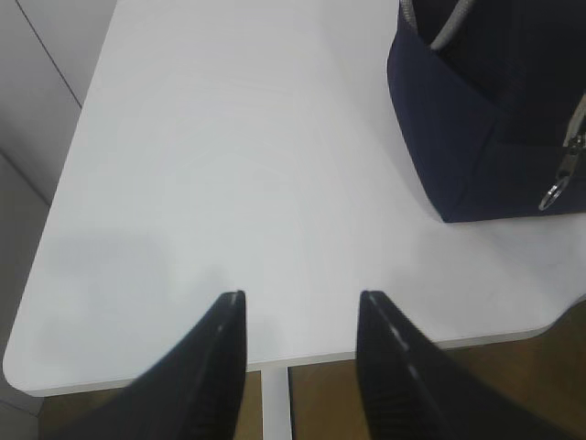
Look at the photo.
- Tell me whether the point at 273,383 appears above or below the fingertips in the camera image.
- below
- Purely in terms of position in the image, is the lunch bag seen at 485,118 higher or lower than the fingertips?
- higher
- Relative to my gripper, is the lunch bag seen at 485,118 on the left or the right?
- right
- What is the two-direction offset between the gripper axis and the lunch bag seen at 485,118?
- right 113 mm, up 26 mm
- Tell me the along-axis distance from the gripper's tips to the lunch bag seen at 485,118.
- approx. 177 mm
